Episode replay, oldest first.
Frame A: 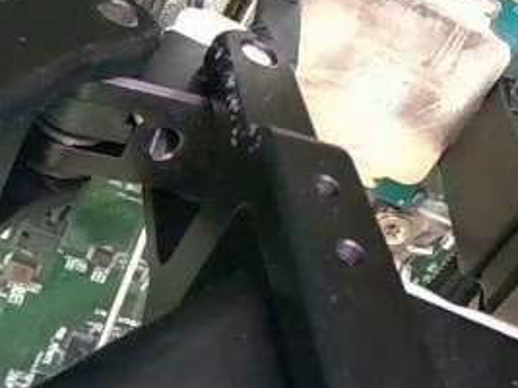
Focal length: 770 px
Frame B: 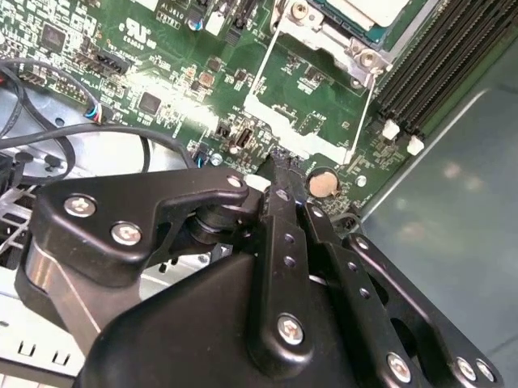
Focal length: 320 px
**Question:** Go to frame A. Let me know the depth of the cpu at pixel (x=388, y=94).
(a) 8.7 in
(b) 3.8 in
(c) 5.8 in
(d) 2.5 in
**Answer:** c

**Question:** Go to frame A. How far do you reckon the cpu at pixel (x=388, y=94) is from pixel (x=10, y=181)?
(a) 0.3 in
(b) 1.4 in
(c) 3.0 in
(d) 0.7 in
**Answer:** c

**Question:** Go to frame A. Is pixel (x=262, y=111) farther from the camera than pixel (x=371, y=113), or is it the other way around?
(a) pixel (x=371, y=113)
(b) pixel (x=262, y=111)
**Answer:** a

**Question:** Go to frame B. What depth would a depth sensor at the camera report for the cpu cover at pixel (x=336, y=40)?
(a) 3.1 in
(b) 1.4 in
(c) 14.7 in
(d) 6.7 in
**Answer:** d

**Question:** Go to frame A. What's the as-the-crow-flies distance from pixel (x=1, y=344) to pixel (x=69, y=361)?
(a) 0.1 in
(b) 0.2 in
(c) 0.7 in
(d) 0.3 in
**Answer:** c

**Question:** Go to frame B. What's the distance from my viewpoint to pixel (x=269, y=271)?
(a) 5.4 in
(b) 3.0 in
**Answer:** b

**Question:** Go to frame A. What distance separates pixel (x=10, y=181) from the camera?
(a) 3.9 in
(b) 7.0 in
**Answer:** a

